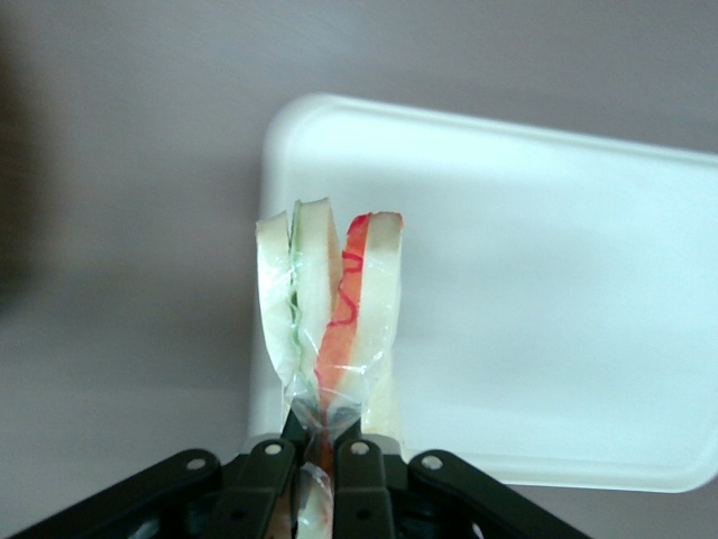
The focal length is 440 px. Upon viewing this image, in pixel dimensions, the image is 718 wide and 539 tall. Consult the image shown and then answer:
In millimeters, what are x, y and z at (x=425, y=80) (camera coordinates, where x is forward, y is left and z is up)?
(246, -36, 111)

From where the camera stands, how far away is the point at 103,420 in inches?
12.38

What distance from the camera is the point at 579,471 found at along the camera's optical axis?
357 millimetres

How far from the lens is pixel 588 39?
24.4 cm

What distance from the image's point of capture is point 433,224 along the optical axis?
0.275 metres

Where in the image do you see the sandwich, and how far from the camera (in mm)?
[332, 313], 128 mm

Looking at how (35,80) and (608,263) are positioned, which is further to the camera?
(608,263)

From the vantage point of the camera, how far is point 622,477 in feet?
1.187

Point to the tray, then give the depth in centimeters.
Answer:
(560, 281), 29.5 centimeters

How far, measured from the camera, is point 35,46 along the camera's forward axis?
0.746 feet

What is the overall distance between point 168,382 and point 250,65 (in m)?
0.216

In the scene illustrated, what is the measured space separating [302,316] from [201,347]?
0.197m

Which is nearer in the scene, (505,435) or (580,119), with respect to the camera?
(580,119)

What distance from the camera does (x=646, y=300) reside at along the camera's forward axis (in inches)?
11.95

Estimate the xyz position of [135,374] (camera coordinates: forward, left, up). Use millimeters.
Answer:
(302, 158, -69)

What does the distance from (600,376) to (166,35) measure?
0.361m

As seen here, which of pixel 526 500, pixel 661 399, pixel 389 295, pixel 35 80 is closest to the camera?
pixel 526 500

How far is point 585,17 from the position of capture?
0.786 feet

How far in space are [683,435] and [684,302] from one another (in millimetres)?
122
